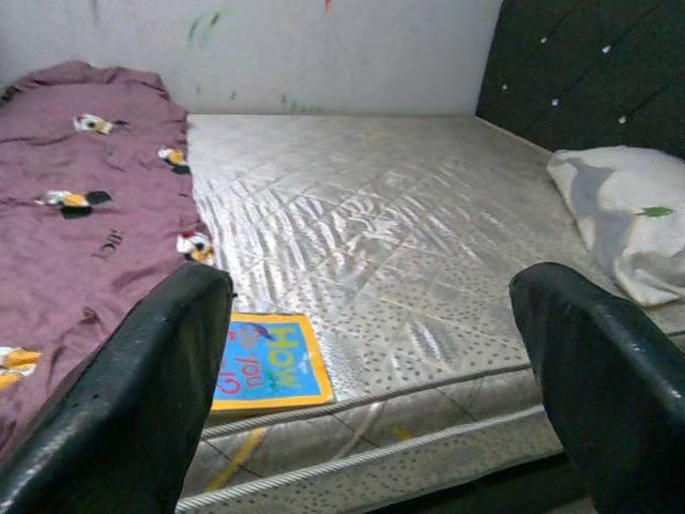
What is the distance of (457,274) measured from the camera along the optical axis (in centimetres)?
78.8

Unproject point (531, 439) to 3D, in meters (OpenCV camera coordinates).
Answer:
(0.278, 0.275, 0.647)

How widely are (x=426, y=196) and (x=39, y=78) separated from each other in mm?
1163

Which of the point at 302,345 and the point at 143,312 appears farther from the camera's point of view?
the point at 302,345

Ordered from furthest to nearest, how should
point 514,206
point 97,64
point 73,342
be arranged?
point 97,64 → point 514,206 → point 73,342

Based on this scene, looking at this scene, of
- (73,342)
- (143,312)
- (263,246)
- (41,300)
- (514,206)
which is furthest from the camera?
(514,206)

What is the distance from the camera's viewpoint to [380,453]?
1.767 ft

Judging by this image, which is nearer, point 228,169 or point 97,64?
point 228,169

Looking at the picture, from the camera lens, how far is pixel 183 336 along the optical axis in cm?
7.4

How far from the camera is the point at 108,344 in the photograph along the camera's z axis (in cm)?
6.6

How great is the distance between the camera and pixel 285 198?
3.269ft

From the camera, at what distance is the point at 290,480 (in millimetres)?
502

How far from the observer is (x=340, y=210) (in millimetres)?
974

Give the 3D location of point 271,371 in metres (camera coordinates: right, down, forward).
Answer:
(-0.088, 0.145, 0.539)

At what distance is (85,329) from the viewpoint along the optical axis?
0.526 metres

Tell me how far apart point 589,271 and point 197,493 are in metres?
0.770

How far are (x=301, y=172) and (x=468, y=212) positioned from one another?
0.434 meters

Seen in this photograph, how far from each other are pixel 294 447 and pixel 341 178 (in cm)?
76.6

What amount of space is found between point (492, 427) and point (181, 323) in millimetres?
606

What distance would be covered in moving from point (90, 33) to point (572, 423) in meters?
1.639

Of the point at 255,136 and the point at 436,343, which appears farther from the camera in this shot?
the point at 255,136

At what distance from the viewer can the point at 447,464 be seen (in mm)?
598

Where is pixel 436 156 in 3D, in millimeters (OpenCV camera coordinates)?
(292, -302, 1376)
